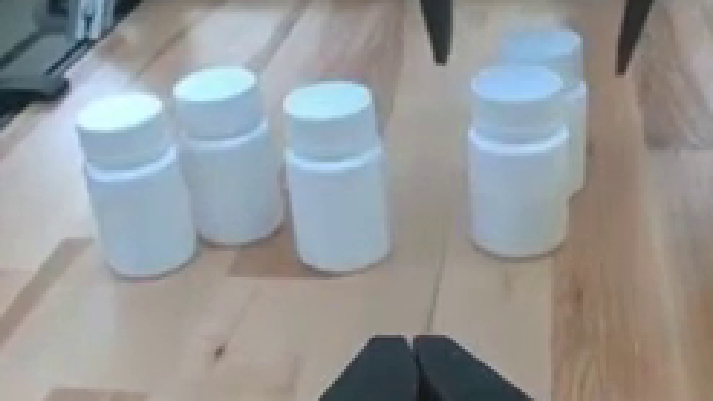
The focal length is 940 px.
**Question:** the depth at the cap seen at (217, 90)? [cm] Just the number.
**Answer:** 38.6

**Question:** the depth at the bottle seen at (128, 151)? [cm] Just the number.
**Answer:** 37.1

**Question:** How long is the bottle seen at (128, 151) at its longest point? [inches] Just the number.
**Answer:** 3.0

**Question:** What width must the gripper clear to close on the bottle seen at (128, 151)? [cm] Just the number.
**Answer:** 3.6

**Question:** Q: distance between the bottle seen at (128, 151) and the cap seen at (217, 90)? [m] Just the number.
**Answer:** 0.045

